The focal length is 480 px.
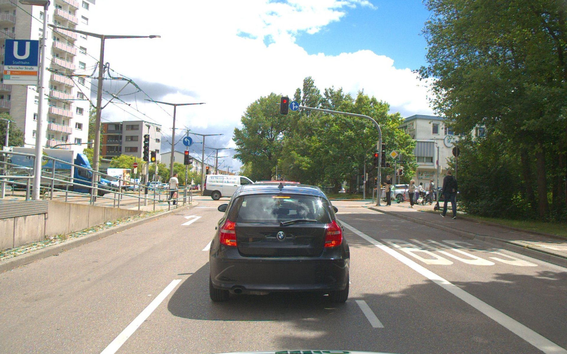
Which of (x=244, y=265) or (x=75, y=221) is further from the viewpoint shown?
(x=75, y=221)

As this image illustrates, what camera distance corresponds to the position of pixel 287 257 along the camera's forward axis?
5.16m

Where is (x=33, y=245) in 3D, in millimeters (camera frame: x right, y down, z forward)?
(-4952, 1327, 9259)

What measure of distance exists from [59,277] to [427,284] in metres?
5.48

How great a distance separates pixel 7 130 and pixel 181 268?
62.4 metres

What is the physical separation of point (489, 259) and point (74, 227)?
9.36 metres

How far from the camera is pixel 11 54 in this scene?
995cm

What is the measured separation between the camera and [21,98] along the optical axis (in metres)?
79.2

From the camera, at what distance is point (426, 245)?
37.7ft

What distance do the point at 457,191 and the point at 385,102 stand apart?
43.8 m

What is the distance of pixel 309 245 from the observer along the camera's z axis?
5.32 metres

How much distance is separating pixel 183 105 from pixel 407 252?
150 feet

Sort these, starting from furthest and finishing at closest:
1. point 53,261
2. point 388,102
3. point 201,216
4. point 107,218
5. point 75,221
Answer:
point 388,102 > point 201,216 > point 107,218 > point 75,221 > point 53,261

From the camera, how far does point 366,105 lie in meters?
59.4

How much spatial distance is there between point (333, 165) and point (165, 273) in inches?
2315

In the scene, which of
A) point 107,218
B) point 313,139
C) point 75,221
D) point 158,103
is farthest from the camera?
point 313,139

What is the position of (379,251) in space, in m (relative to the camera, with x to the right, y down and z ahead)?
(2.00, 1.60, 10.36)

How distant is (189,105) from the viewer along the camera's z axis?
5289cm

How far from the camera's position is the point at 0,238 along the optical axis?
828 cm

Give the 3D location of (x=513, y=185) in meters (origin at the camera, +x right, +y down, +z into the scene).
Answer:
(9.44, 0.46, 20.01)

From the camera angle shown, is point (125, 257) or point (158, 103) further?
point (158, 103)

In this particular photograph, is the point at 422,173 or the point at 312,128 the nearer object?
the point at 422,173

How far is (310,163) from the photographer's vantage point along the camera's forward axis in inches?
2526
